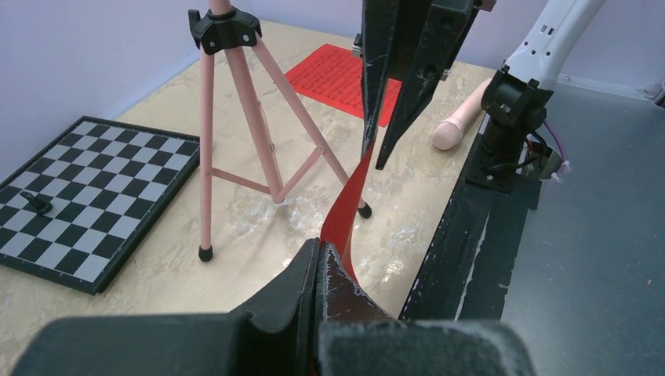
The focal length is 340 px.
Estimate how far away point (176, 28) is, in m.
0.814
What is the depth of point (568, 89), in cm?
69.5
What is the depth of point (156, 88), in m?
0.792
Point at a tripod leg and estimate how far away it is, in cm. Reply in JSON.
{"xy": [206, 58], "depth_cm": 32.2}
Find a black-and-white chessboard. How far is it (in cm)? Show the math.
Pixel: (109, 172)
Edge pixels: (26, 272), (136, 125)
Size in pixels = √((136 - 26)² + (272 - 125)²) = 184 px
True size ≈ 31.4 cm
Distance = focal length × true size / size in pixels = 340 × 31.4 / 184 = 58.0 cm
